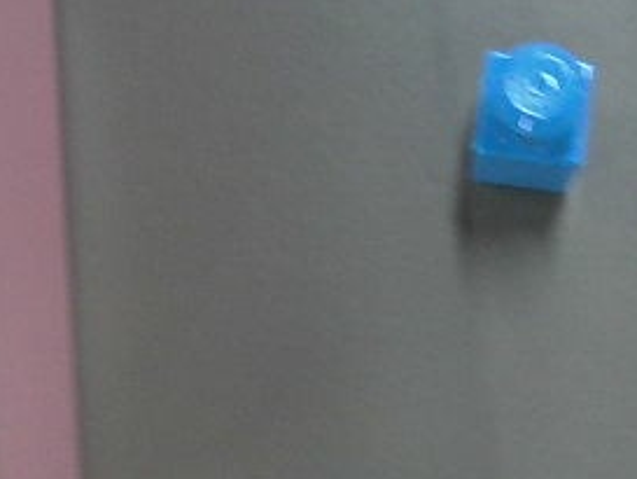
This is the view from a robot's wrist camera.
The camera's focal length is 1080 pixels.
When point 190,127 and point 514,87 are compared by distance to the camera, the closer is point 514,87.
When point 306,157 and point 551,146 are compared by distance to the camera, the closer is point 551,146.
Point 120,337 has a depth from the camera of 356 mm.
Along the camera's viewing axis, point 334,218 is 357 mm out.
